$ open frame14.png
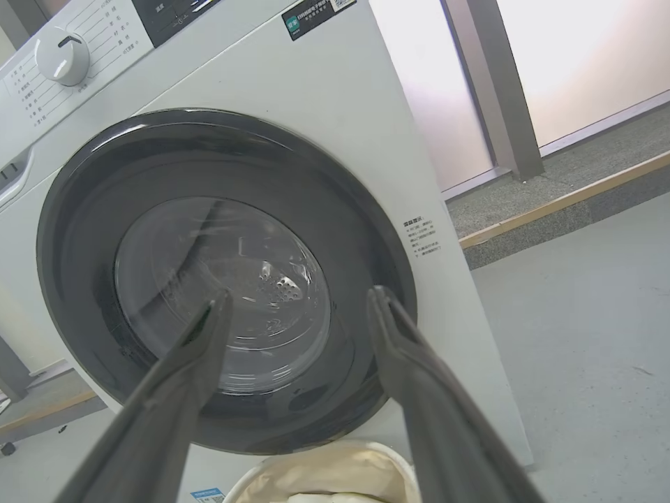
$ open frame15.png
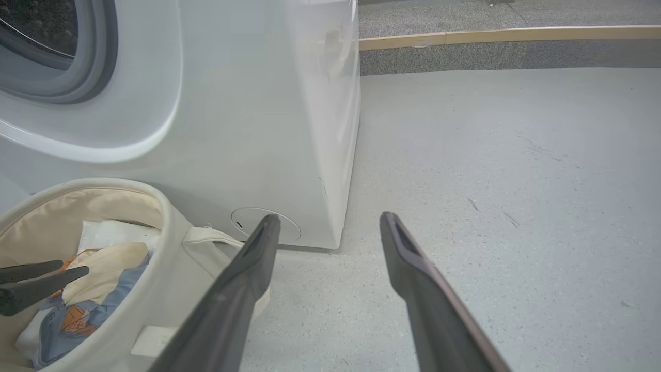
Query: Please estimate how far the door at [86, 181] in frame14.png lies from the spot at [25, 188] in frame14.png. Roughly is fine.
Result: 14 cm
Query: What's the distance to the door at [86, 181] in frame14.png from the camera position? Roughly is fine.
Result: 36 cm
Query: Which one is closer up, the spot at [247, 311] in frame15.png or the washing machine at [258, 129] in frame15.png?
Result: the spot at [247, 311] in frame15.png
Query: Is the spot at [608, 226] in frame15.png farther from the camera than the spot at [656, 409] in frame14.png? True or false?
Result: false
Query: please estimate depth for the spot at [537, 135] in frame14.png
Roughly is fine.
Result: 128 cm
